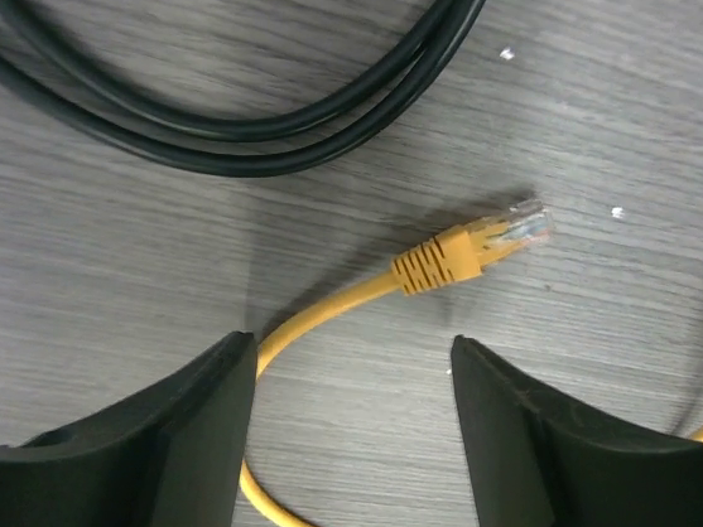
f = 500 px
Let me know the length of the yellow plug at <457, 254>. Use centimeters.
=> 4.4 cm
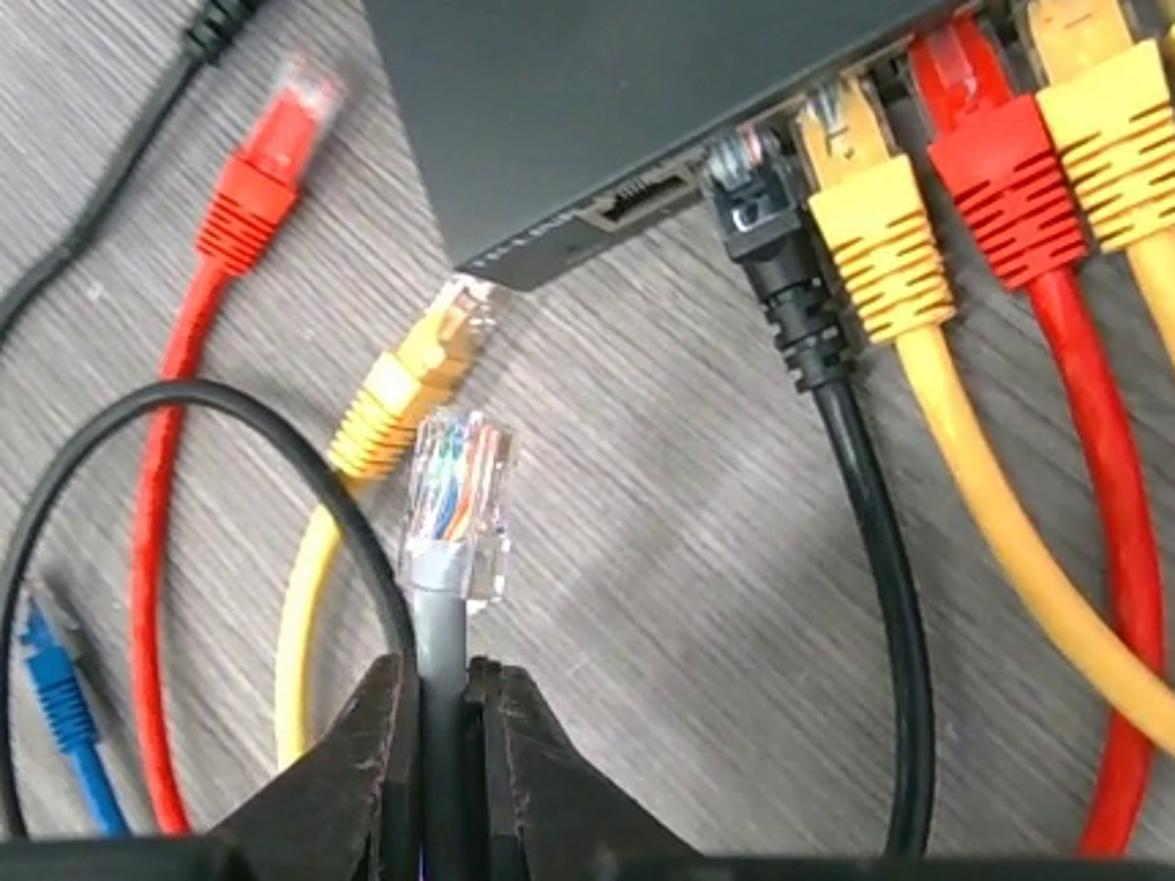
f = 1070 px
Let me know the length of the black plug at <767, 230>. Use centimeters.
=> 3.6 cm
